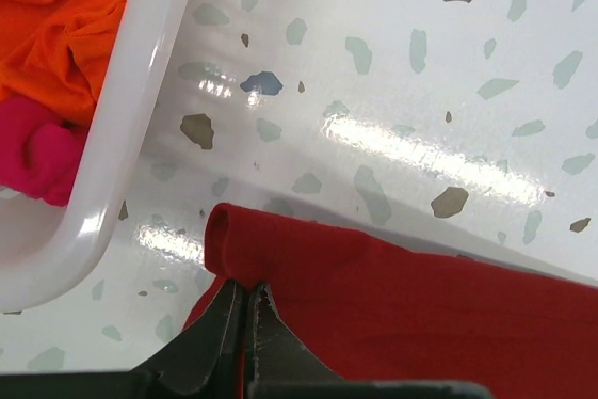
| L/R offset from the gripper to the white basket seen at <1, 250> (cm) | left 7 |
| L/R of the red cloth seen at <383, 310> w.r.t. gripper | right |
